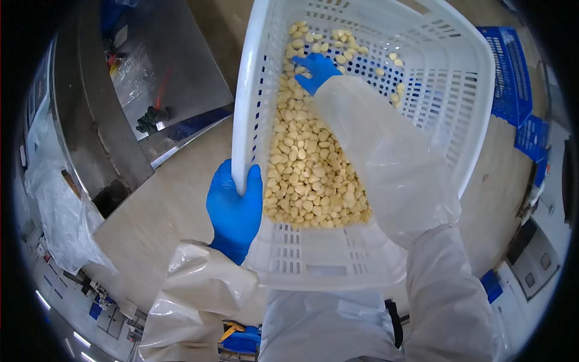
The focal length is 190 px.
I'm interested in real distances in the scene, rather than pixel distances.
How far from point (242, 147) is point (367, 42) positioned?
18.32 inches

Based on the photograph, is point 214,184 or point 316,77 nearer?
point 214,184

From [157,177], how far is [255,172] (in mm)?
1175

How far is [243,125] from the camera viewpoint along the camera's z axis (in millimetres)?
193

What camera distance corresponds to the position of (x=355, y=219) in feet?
1.804

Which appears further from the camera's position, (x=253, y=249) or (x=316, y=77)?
(x=253, y=249)

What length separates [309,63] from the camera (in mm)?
335

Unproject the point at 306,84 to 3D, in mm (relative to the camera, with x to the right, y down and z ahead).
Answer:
(24, -203, 343)

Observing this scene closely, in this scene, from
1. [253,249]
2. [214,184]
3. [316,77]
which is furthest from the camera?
[253,249]

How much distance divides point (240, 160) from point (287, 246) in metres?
0.306

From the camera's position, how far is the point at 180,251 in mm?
205

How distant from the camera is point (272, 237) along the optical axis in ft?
1.513

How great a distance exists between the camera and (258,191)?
0.242 meters

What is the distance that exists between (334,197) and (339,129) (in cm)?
21.4

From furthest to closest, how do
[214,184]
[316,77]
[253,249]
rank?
[253,249] → [316,77] → [214,184]

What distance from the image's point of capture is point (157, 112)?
1.967 ft

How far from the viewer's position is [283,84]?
0.425m

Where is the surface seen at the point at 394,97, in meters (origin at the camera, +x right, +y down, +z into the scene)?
(0.292, -0.252, 0.445)

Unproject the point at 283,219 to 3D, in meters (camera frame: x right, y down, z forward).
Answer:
(-0.033, 0.102, 0.506)

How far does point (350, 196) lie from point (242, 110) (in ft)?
1.262

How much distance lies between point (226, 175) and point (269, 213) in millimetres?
309

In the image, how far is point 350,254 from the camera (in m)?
0.453
